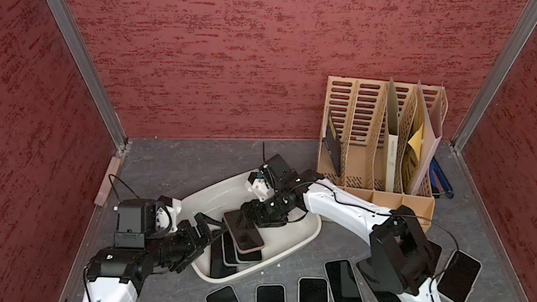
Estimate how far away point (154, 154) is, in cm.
119.6
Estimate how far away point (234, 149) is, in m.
1.216
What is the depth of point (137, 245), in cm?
59.7
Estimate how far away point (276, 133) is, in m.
1.250
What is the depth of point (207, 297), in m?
0.878
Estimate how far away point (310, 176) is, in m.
0.747
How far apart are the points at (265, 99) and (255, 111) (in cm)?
5.8
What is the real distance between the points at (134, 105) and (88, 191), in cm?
31.1
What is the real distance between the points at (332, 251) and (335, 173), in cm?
27.3
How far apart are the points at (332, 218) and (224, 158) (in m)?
0.595
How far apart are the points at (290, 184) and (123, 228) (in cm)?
32.8
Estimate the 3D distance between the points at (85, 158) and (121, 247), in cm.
57.6
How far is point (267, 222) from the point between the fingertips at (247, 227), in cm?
10.5
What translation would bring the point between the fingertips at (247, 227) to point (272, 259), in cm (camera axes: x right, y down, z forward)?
6.6, 6.9, -7.2
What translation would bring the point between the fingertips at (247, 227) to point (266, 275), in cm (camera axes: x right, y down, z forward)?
5.1, 12.4, -1.8
